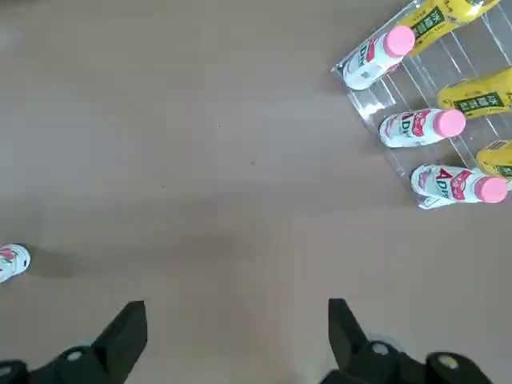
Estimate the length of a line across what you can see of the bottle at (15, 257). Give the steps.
Real size: about 6.7 cm
Edges: (15, 243), (15, 275)
Size in pixels = 275 - 243 = 32 px
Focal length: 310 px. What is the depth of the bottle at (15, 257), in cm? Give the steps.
Distance = focal length * real size / size in pixels = 310 * 6.7 / 32 = 64.9 cm
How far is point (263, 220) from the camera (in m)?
0.66
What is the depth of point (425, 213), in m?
0.66
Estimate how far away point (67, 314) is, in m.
0.69
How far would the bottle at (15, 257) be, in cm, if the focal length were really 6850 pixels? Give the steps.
Distance = focal length * real size / size in pixels = 6850 * 6.7 / 32 = 1434.2 cm
